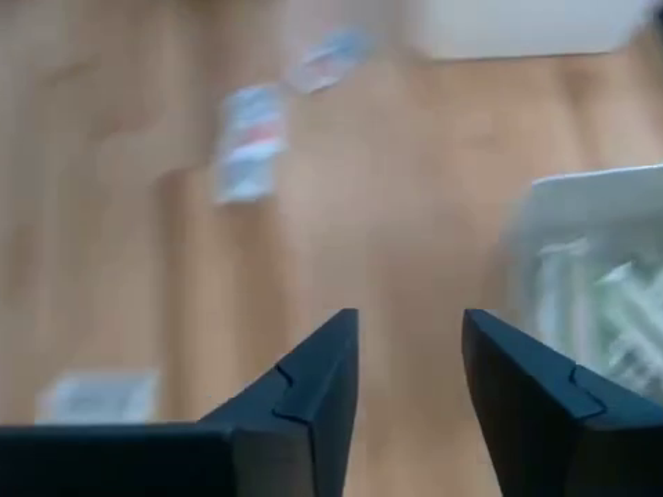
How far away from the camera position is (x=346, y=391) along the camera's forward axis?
0.083 meters

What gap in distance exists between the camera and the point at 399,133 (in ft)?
1.081

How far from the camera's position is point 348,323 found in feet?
0.316

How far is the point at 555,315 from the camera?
10.15 inches

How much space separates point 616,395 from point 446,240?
9.64 inches

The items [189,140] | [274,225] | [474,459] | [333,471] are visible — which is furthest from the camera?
[189,140]

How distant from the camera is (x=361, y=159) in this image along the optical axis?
0.326 metres

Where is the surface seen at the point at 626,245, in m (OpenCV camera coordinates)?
(0.195, -0.002, 0.276)

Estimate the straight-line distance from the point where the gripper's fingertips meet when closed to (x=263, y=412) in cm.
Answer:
5.6

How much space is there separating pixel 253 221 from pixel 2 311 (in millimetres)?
175

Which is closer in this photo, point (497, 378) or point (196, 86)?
point (497, 378)

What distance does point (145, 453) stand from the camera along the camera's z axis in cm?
3.7

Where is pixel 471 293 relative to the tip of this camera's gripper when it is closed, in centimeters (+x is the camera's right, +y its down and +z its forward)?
(7.1, 1.1, 18.0)

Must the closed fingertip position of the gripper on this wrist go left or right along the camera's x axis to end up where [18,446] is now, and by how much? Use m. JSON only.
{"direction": "left", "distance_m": 0.046}

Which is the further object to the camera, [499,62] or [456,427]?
[499,62]

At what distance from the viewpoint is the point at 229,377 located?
0.943ft

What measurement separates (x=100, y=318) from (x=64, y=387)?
46 mm

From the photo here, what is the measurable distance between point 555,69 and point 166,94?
1.003ft

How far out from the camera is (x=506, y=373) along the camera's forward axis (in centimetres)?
7.6

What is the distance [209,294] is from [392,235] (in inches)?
5.09

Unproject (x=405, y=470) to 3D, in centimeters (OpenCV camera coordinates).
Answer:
(4.4, 13.1, 25.9)

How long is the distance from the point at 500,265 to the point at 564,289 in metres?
0.043

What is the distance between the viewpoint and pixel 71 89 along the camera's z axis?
14.62 inches

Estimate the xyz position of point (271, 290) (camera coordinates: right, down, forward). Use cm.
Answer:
(-3.9, 2.8, 30.2)

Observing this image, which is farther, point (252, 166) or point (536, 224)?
point (252, 166)

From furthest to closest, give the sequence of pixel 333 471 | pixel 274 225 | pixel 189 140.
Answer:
pixel 189 140 → pixel 274 225 → pixel 333 471

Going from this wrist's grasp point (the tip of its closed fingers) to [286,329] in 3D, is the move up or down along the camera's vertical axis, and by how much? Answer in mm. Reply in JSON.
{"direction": "down", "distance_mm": 34}
